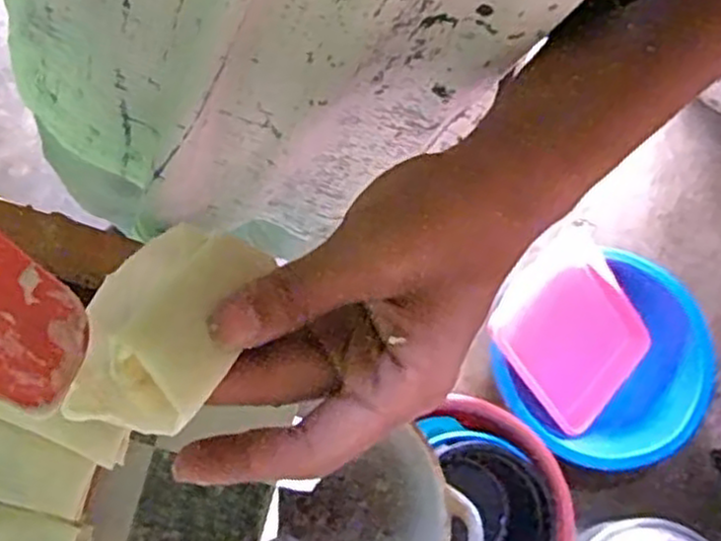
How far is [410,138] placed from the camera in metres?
0.389

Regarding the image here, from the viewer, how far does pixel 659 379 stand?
1402 mm

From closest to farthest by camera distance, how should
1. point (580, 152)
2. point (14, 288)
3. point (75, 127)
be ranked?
point (14, 288) < point (580, 152) < point (75, 127)

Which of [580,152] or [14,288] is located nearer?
[14,288]

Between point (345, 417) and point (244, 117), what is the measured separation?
15.6 cm

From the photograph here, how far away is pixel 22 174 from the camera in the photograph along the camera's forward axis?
48.88 inches

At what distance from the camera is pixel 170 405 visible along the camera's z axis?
0.768ft

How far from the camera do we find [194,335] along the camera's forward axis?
253 millimetres

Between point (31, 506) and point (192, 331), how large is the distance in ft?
0.688

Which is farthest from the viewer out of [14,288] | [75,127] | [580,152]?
[75,127]

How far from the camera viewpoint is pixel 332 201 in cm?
47.0

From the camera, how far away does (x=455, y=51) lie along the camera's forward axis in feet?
1.032

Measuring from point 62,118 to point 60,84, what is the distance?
4.4 cm

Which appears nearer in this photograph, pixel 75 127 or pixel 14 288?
pixel 14 288

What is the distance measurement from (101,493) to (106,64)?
25.9 cm

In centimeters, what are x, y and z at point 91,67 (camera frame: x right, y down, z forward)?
(-14.6, -11.0, 37.5)

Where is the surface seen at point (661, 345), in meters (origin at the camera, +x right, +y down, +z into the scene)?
(0.488, 0.120, 1.422)

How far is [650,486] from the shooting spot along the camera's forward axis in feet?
4.502

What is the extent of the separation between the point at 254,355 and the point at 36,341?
0.077 m

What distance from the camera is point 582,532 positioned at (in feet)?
4.191

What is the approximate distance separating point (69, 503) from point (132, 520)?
58 mm

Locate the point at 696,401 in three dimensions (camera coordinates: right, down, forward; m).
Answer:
(0.524, 0.207, 1.384)
